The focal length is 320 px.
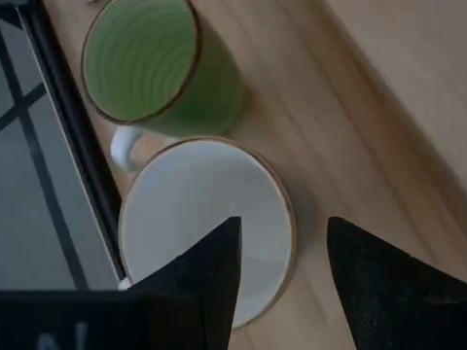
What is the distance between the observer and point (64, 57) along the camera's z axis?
0.360 metres

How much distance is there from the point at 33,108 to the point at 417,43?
6.228 feet

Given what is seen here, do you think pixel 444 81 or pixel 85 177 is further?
pixel 85 177

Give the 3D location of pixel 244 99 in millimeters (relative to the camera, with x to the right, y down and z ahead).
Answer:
(10, -61, 256)

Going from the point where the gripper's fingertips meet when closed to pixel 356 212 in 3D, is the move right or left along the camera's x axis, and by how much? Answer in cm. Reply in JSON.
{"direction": "right", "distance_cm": 6.9}

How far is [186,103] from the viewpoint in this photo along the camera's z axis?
0.604ft

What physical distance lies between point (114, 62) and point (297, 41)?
14.0cm

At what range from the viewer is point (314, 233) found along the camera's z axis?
0.233 meters

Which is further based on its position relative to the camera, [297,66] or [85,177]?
[85,177]

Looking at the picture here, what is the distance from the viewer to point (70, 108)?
333mm

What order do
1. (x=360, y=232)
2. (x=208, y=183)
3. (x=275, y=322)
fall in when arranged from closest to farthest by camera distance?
1. (x=360, y=232)
2. (x=208, y=183)
3. (x=275, y=322)

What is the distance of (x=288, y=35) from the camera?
25.5 centimetres

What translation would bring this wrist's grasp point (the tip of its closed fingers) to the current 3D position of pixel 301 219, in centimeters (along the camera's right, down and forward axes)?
(3.2, 1.5, 12.9)

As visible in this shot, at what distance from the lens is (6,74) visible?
1.822m

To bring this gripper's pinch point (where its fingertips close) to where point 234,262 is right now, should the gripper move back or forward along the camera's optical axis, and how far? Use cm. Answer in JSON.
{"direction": "back", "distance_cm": 2.0}

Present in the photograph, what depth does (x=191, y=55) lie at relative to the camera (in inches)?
6.87

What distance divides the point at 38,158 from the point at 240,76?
1.706 meters

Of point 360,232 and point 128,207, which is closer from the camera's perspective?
point 360,232

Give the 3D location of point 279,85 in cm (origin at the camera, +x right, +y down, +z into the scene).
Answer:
(3.8, -7.3, 25.4)

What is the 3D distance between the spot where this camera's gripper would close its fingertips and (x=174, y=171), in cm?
7.4

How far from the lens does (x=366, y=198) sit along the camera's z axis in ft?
0.717

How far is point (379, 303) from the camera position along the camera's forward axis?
0.222 feet

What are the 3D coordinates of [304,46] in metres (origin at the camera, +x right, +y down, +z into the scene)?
(0.057, -0.102, 0.248)

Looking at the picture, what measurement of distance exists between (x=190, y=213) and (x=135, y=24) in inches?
4.84

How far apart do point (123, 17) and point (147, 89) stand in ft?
0.166

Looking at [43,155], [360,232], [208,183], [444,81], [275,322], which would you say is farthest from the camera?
[43,155]

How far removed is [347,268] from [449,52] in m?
0.198
